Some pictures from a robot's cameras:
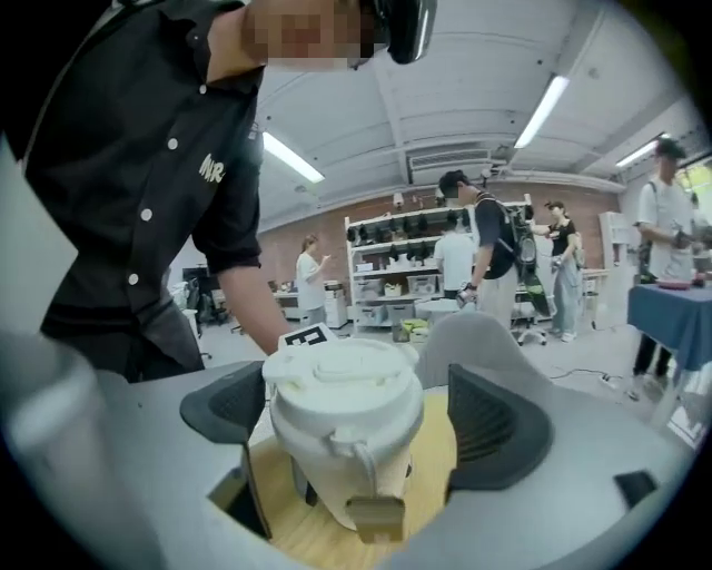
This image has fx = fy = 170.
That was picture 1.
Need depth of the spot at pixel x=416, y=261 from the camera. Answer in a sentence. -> In this image, the depth of the spot at pixel x=416, y=261 is roughly 258 cm.
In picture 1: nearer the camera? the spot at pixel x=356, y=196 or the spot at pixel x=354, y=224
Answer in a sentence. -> Depth-wise, of the spot at pixel x=356, y=196 and the spot at pixel x=354, y=224, the nearer is the spot at pixel x=354, y=224.
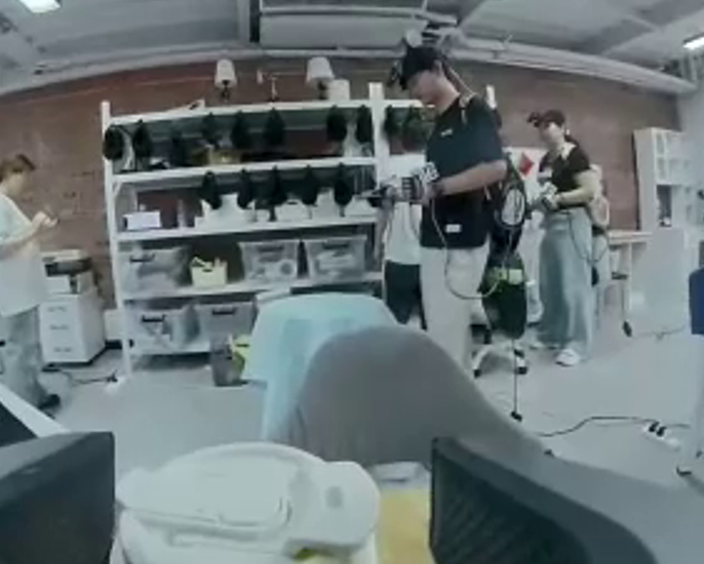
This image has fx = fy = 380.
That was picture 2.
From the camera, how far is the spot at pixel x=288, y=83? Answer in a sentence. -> The range from the camera to the spot at pixel x=288, y=83 is 274 cm.
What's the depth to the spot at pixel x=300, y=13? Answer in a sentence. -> The depth of the spot at pixel x=300, y=13 is 267 cm.
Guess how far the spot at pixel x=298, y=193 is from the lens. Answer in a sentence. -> From the viewpoint of this photo, the spot at pixel x=298, y=193 is 269 cm away.
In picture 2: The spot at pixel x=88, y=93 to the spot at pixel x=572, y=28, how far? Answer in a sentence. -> The 3D distance between the spot at pixel x=88, y=93 and the spot at pixel x=572, y=28 comes to 516 cm.
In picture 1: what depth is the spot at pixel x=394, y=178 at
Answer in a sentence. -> In camera coordinates, the spot at pixel x=394, y=178 has a depth of 313 cm.
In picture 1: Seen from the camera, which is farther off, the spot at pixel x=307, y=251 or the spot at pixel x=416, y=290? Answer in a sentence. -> Between the spot at pixel x=307, y=251 and the spot at pixel x=416, y=290, the one lying at greater depth is the spot at pixel x=416, y=290.
